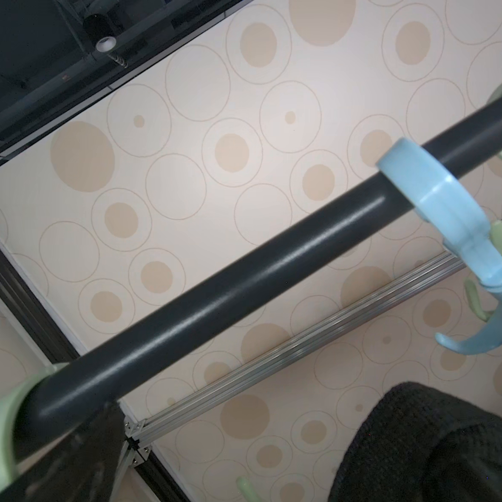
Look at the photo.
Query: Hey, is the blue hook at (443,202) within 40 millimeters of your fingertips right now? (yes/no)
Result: No.
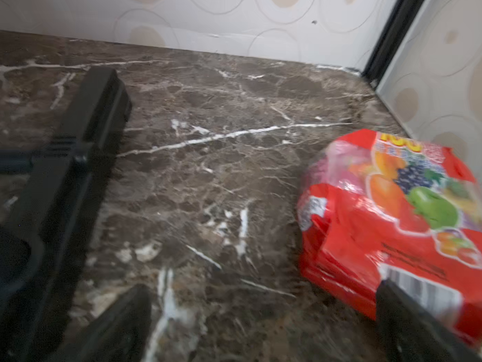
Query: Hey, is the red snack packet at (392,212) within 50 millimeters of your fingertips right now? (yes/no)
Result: No.
